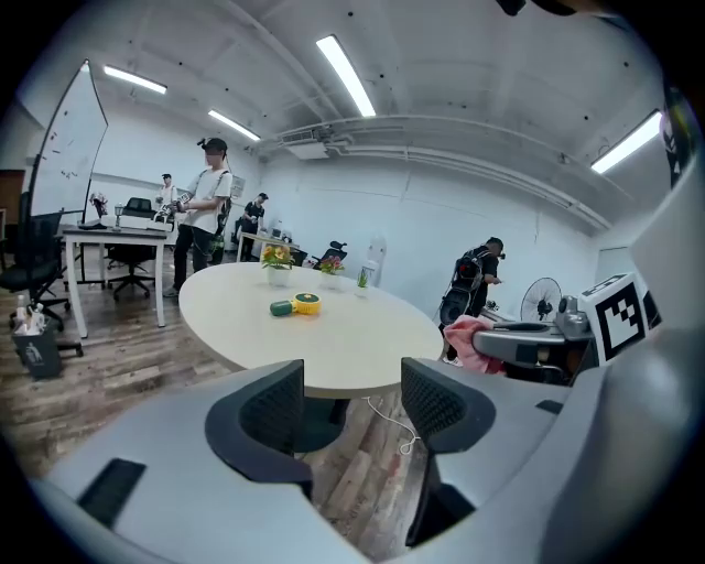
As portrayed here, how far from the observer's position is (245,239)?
3753 mm

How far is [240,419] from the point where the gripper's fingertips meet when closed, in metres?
0.084

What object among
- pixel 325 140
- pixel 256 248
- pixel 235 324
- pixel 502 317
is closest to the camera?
pixel 235 324

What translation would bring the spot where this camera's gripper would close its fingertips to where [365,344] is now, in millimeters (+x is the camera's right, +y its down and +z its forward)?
(22, 108, 288)

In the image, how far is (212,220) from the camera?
1295 mm

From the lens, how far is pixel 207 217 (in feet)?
4.100

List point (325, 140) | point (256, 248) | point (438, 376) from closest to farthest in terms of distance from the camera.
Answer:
1. point (438, 376)
2. point (325, 140)
3. point (256, 248)

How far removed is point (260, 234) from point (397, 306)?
14.387 ft

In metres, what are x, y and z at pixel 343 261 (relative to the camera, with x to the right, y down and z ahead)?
(-0.209, -0.374, 3.490)

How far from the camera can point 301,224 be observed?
3.922m

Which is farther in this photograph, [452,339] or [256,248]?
[256,248]

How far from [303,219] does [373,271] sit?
2.248 metres

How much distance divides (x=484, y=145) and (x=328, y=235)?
139.71 inches

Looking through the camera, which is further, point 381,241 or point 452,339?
point 381,241

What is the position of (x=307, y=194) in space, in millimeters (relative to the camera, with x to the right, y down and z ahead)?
(-1139, -2147, 3877)

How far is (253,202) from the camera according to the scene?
3706 mm

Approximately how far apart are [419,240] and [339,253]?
1.468 m

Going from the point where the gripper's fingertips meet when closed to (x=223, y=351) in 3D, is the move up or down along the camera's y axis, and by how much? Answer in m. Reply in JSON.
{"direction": "down", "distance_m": 0.074}

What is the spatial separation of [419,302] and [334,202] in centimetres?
280.2

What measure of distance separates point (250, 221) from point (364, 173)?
2991mm

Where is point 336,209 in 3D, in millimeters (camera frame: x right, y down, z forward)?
(-369, -1556, 3562)

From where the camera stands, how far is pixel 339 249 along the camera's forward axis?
9.689 feet

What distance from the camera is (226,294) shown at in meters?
0.434

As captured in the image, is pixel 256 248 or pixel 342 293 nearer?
pixel 342 293

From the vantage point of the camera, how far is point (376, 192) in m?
3.222

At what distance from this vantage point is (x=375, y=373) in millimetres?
301

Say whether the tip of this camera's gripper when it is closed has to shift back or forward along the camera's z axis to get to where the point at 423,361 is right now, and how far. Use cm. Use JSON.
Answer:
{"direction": "back", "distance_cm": 2.6}
